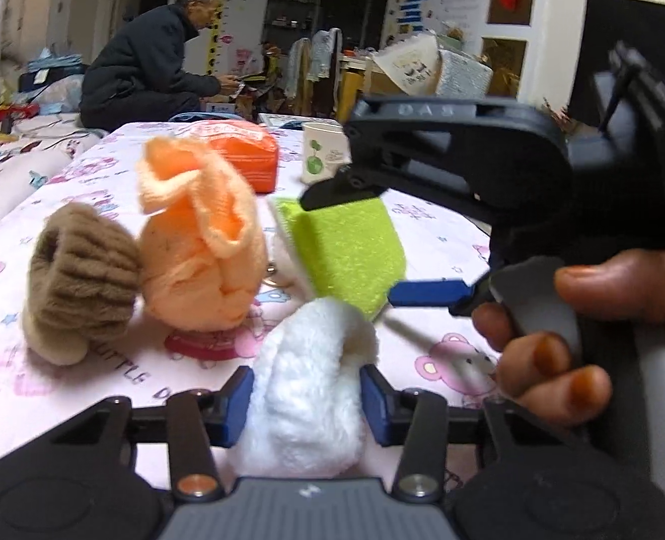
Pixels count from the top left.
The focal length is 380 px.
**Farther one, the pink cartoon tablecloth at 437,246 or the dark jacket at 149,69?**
the dark jacket

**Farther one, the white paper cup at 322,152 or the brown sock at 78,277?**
the white paper cup

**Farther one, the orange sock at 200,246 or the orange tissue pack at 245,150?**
the orange tissue pack

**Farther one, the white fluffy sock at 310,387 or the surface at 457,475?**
the surface at 457,475

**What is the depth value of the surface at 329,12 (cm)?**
359.8 centimetres

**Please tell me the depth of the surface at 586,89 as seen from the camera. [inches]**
43.9 inches

